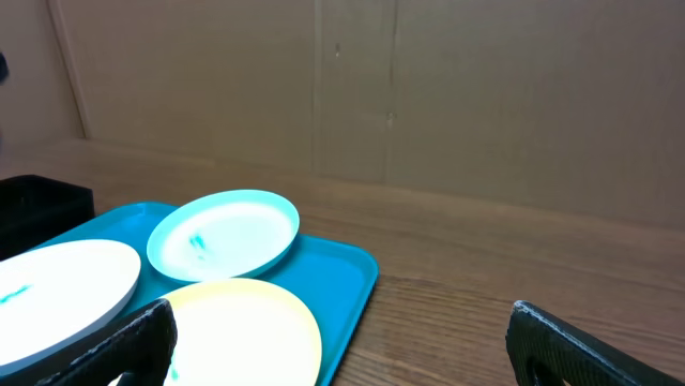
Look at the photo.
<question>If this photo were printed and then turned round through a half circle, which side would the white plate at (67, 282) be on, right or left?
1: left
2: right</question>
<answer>2</answer>
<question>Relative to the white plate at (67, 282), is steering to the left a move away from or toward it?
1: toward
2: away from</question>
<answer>1</answer>
